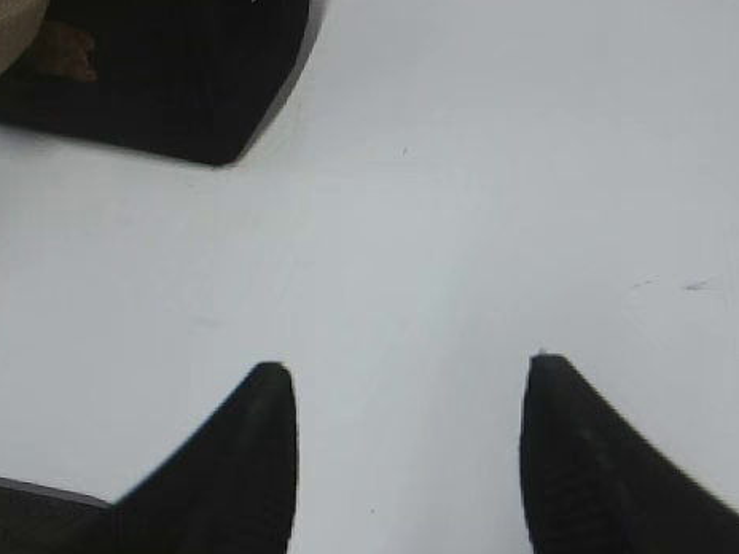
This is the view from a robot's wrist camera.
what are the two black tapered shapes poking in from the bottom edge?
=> They're the two fingers of the gripper.
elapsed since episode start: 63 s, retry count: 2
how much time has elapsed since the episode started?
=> 63 s have elapsed since the episode started.
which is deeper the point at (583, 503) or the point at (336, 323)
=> The point at (336, 323)
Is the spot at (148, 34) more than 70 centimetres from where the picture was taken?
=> No
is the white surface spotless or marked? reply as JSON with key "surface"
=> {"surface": "marked"}
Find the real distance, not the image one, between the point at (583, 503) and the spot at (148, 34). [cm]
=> 34.3 centimetres
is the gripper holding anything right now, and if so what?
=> No, it isn't holding anything.
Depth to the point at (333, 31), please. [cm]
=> 48.2 centimetres
